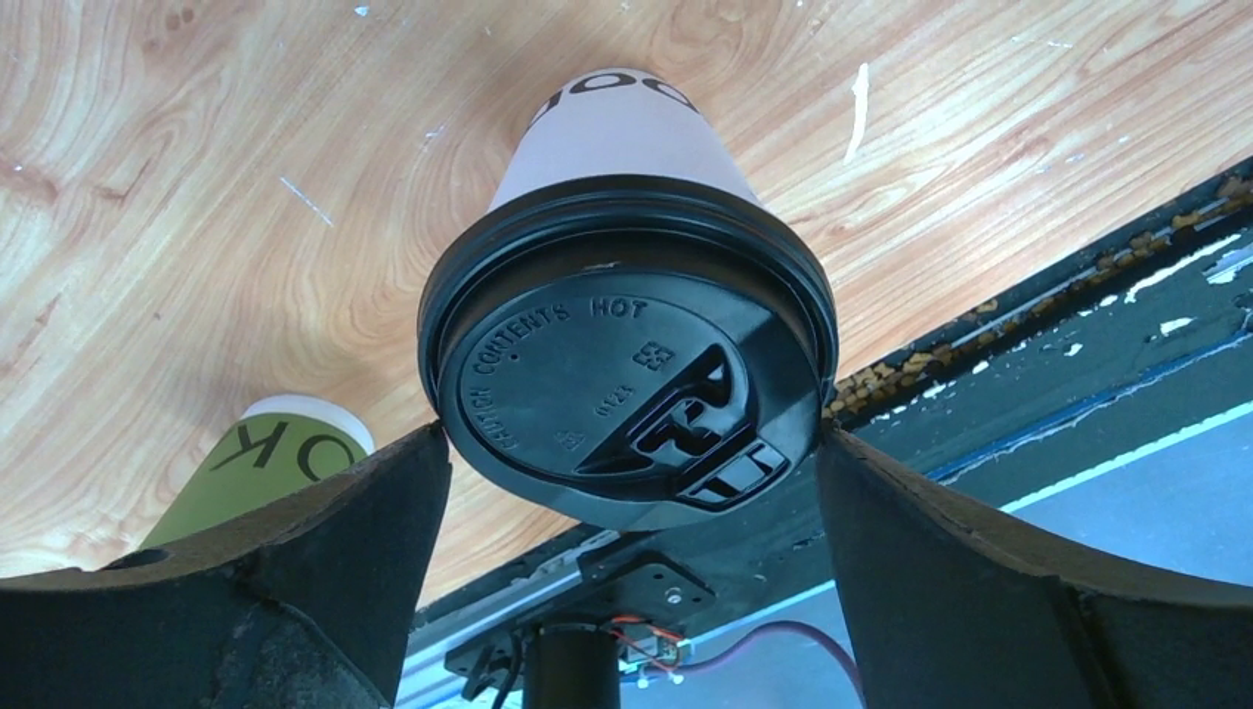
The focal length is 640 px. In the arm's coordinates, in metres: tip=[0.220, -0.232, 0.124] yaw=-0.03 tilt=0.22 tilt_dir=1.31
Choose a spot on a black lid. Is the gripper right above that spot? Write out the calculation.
Black lid: at (628, 392)
Going straight down, the gripper lands at: (631, 435)
Error right in the image ~ -0.002 m
Error up in the image ~ 0.023 m
Image right, in the arm's axes = (cos(yaw), sin(yaw)) = (cos(-0.03), sin(-0.03)) = (1.000, -0.030)
Image up, in the arm's axes = (-sin(yaw), cos(yaw)) = (0.030, 1.000)
Move = error right * image right + error up * image up = -0.002 * (1.000, -0.030) + 0.023 * (0.030, 1.000) = (-0.001, 0.023) m
New position = tip + move = (0.220, -0.232) + (-0.001, 0.023) = (0.219, -0.209) m
Distance to move = sqrt((-0.001)**2 + 0.023**2) = 0.023 m
Lined up (within 0.02 m)? 0.023 >= 0.02, so no
